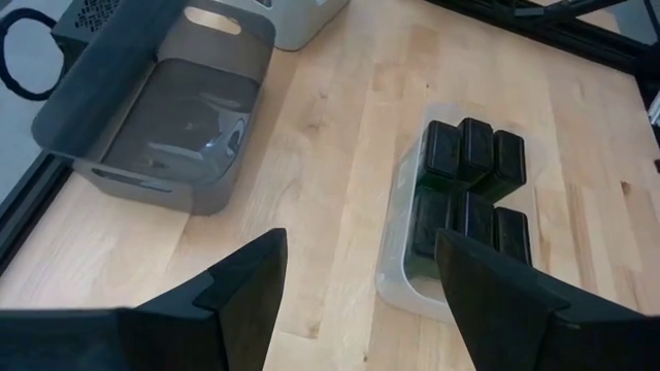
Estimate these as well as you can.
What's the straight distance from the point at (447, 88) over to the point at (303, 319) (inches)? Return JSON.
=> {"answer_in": 14.2}
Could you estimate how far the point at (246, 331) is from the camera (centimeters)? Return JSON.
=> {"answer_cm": 7.0}
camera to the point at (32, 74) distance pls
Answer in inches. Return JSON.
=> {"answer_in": 47.4}
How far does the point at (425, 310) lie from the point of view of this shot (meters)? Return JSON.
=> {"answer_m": 0.298}
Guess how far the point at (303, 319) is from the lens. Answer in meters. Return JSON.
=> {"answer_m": 0.292}
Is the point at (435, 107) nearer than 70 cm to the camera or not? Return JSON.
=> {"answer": true}
